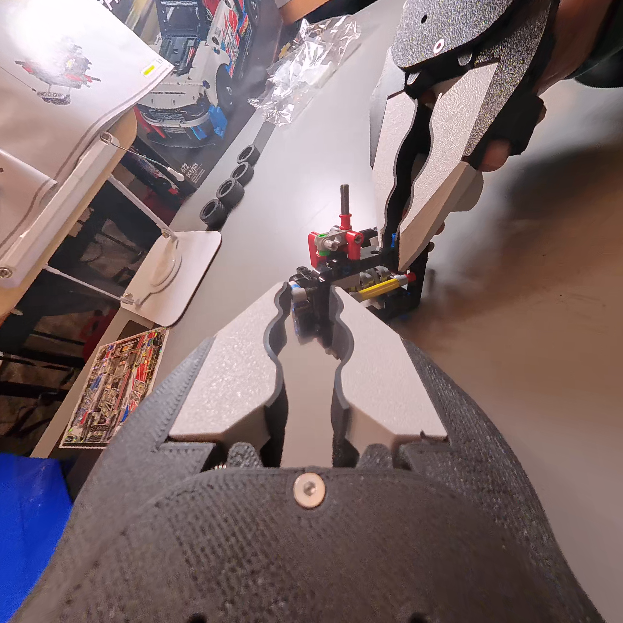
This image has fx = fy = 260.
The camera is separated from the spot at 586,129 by 19.8 cm.
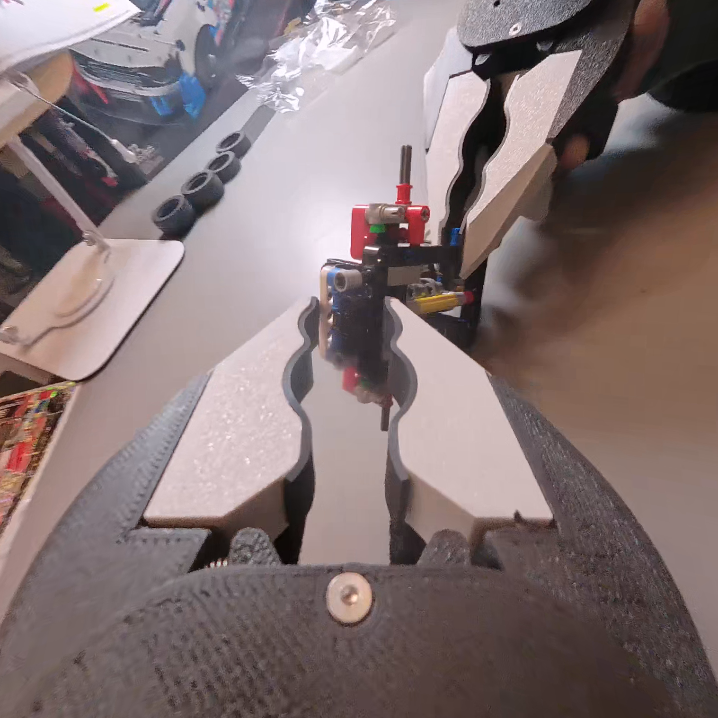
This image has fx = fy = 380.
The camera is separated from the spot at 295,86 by 47.6 cm.
